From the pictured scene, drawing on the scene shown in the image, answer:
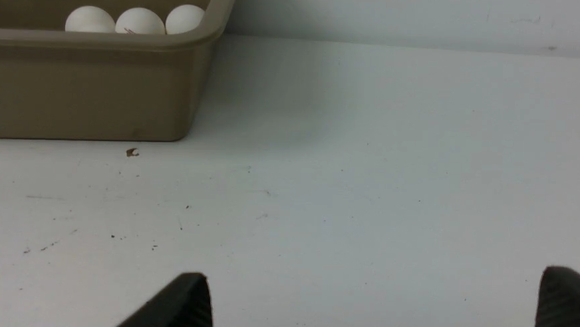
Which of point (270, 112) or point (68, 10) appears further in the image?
point (68, 10)

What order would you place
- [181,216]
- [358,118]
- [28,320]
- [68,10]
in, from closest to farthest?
[28,320] < [181,216] < [358,118] < [68,10]

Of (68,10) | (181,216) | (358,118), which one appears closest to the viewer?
(181,216)

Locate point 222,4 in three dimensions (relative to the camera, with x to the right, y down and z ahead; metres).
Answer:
(-0.044, -0.105, 0.408)

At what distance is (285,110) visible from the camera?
48.5 centimetres

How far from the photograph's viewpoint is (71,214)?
38.6cm

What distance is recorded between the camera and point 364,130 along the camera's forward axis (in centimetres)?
45.9

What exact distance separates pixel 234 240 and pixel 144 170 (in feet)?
0.31

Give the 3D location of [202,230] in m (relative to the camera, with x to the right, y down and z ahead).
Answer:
(-0.052, 0.040, 0.370)

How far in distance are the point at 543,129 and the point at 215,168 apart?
254 mm

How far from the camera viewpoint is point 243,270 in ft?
1.12

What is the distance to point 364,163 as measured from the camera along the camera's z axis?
16.69 inches

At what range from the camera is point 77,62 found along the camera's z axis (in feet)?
1.27

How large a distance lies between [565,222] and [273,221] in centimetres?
18.5

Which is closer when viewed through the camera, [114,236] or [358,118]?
[114,236]

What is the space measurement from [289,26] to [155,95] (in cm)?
22.5

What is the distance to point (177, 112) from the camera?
0.42 meters

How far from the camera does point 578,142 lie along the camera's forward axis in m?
0.44

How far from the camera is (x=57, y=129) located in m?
0.44

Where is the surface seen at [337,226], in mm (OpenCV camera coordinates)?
(29, 39, 369)

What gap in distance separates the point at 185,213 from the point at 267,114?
0.417 ft

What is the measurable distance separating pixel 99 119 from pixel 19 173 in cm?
6.0

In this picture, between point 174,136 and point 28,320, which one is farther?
point 174,136
